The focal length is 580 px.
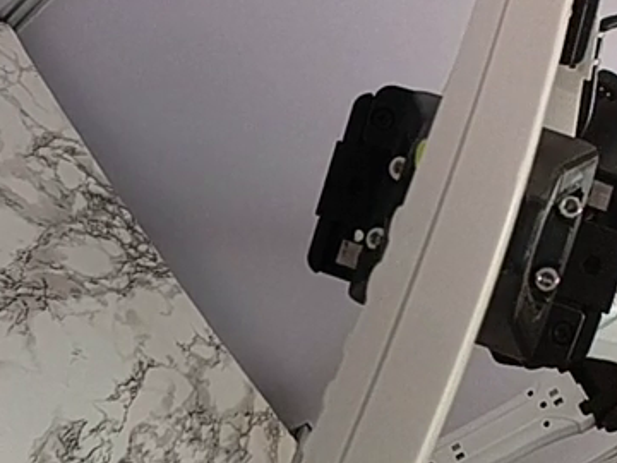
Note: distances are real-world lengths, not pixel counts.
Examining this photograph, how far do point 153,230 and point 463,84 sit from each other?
72.3cm

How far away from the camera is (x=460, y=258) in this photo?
0.076 metres

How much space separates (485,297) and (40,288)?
48.2 centimetres

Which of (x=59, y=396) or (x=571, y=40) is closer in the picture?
(x=571, y=40)

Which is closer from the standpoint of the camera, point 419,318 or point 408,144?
point 419,318

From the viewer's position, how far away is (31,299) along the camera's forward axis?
0.461 meters

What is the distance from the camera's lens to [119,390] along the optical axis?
0.493 m

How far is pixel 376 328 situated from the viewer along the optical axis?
0.247 feet

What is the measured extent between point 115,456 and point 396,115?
384 millimetres

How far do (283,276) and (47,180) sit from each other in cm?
32.1

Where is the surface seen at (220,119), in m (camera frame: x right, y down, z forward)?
(-0.113, -0.145, 0.731)

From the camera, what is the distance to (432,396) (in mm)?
72

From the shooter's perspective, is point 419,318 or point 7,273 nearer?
point 419,318

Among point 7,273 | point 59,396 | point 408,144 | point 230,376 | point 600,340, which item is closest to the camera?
point 408,144

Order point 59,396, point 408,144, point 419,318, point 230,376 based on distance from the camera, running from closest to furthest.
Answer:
point 419,318 < point 408,144 < point 59,396 < point 230,376

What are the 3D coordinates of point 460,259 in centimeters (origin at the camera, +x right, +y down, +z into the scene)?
(2.0, 0.4, 7.5)

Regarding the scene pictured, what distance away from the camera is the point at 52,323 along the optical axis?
468mm

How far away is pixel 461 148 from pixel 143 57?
73.4cm

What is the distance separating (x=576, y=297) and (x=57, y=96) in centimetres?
77.1

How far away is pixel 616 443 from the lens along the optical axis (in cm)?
71.2

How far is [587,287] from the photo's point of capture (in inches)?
6.56

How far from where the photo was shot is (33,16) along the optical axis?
74.9cm

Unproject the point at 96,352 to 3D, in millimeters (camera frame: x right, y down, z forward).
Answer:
(-193, 109, 497)
